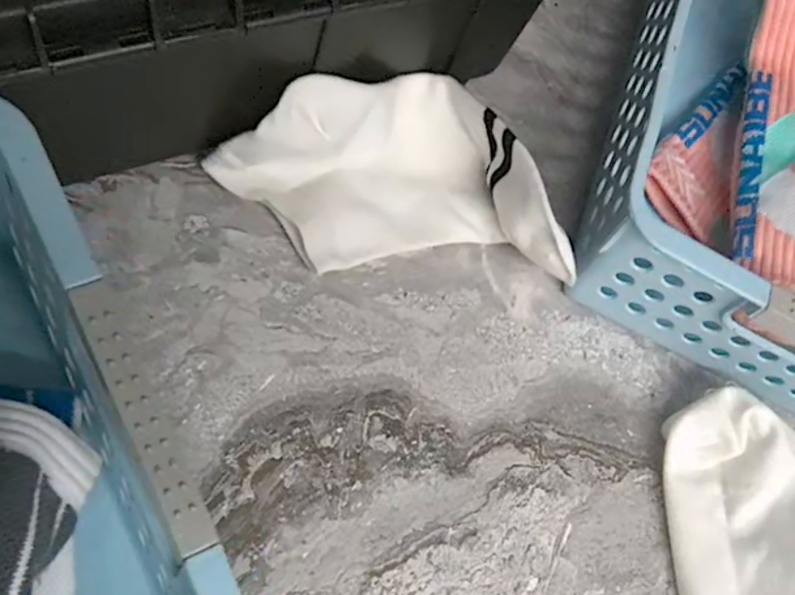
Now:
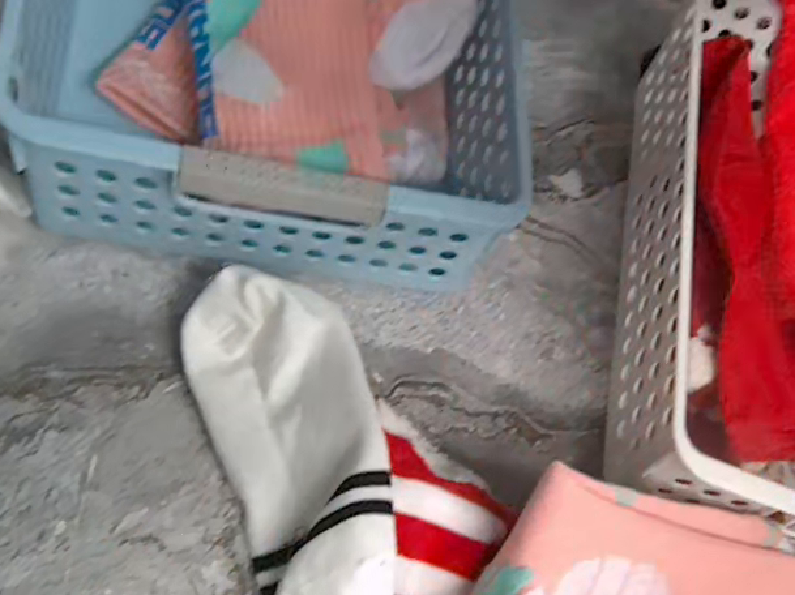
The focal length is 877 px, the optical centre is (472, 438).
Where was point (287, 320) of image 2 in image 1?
[772, 454]
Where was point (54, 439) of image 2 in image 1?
[540, 497]
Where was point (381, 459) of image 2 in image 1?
out of view
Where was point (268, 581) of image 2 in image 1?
out of view
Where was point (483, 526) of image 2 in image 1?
out of view
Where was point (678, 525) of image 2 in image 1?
out of view
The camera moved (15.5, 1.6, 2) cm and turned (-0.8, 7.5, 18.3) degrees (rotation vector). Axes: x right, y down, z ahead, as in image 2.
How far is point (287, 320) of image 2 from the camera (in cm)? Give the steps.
In image 1: (772, 454)
Lens distortion: small
Corrected for the turn = (772, 454) rotated by (0.8, -7.5, -18.3) degrees = (639, 368)
Disparity in x = 639 - 287 = 352 px
Pixels from centre = 639 - 472 = 167 px
Depth = (focal length × move right - pixels from centre × move ahead) / disparity = (877 × 15.5 - 167 × 2) / 352 = (13593.5 - 334) / 352 = 13259.5 / 352 = 37.7 cm
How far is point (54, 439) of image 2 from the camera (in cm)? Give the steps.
In image 1: (540, 497)
Lens distortion: small
Corrected for the turn = (540, 497) rotated by (0.8, -7.5, -18.3) degrees = (440, 479)
Disparity in x = 440 - 54 = 386 px
Pixels from centre = 440 - 472 = -32 px
Depth = (focal length × move right - pixels from centre × move ahead) / disparity = (877 × 15.5 - (-32) × 2) / 386 = (13593.5 - (-64)) / 386 = 13657.5 / 386 = 35.4 cm
